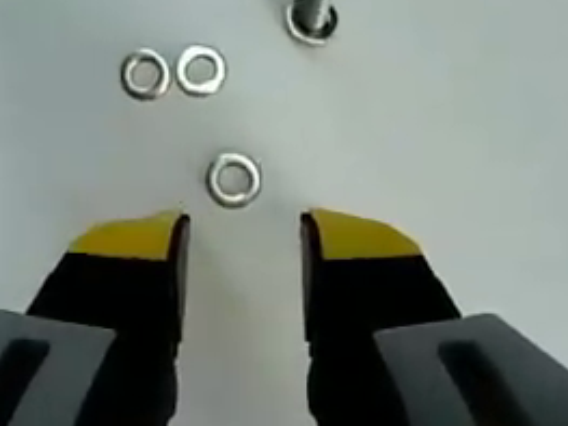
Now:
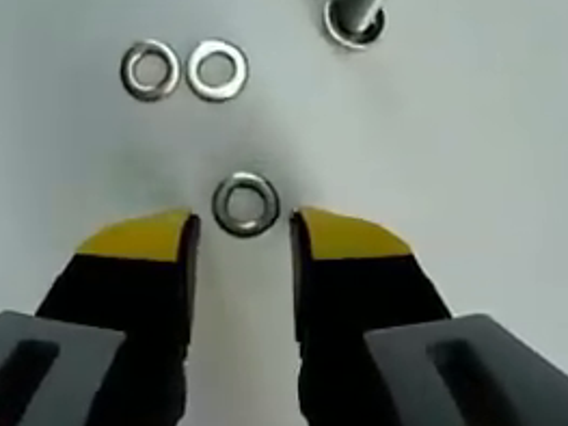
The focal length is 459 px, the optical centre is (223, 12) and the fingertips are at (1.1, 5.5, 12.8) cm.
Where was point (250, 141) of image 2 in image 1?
[234, 129]
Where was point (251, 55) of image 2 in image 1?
[228, 55]
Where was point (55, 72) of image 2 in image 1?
[60, 82]
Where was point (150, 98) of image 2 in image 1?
[146, 97]
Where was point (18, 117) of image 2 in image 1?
[31, 123]
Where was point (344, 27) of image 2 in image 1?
[303, 26]
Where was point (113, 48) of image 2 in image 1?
[110, 58]
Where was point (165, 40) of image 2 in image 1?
[155, 48]
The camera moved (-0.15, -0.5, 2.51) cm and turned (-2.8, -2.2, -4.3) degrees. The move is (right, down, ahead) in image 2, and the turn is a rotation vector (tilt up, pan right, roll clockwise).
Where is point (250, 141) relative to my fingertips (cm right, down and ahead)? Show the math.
Match in image 1: (234, 129)
Lens distortion: small
Without the rotation = (234, 129) rotated by (2.8, 2.2, 4.3) degrees = (244, 107)
Parallax in y = 107 - 141 = -34 px
Pixels from centre = 107 - 12 = 95 px
Depth = (focal length * move down - pixels from centre * move ahead) / parallax = (459 * (-0.5) - 95 * 2.51) / (-34) = (-229.5 - 238.45) / (-34) = -467.95 / (-34) = 13.8 cm
Right of the camera = (x - centre x) * depth / focal length = (250 - 223) * 13.8 / 459 = 0.8 cm
Down from the camera = (y - centre y) * depth / focal length = (141 - 12) * 13.8 / 459 = 3.9 cm
Offset = (right, down, depth) - fingertips = (0.8, 3.9, 13.8) - (1.1, 5.5, 12.8) = (-0.3, -1.6, 1.0) cm
Would the fingertips close on that exact spot? maybe
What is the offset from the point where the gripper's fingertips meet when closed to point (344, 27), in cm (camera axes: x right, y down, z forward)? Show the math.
Match in image 1: (303, 26)
Lens distortion: small
Without the rotation = (303, 26) rotated by (2.8, 2.2, 4.3) degrees = (321, 10)
Parallax in x = 321 - 344 = -23 px
Pixels from centre = 321 - 223 = 98 px
Depth = (focal length * move right - pixels from centre * move ahead) / parallax = (459 * (-0.15) - 98 * 2.51) / (-23) = (-68.85 - 245.98) / (-23) = -314.83 / (-23) = 13.7 cm
Right of the camera = (x - centre x) * depth / focal length = (344 - 223) * 13.7 / 459 = 3.6 cm
Down from the camera = (y - centre y) * depth / focal length = (27 - 12) * 13.7 / 459 = 0.4 cm
Offset = (right, down, depth) - fingertips = (3.6, 0.4, 13.7) - (1.1, 5.5, 12.8) = (2.5, -5.1, 0.9) cm
Would the fingertips close on that exact spot? no
